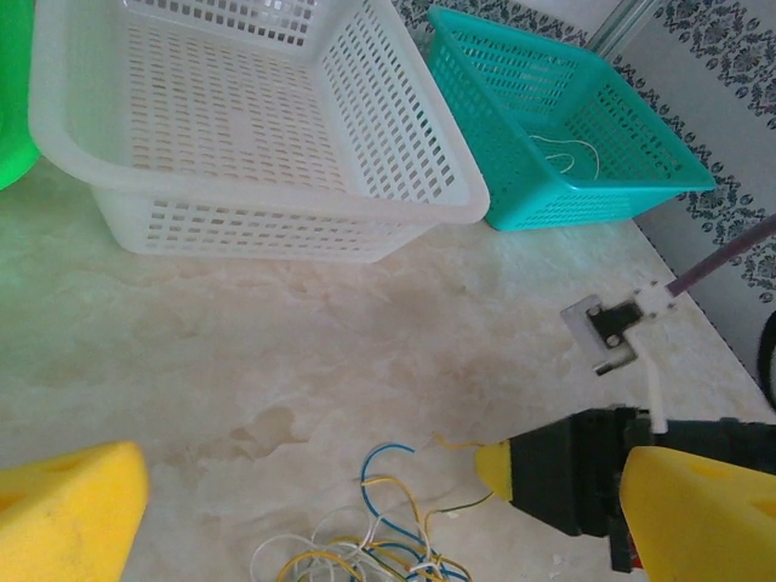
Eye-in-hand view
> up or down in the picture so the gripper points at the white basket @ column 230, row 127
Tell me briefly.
Shift up, then it points at the white basket @ column 230, row 127.
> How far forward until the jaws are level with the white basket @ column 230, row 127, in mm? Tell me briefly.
Roughly 353 millimeters.
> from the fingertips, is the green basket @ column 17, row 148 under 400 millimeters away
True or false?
True.
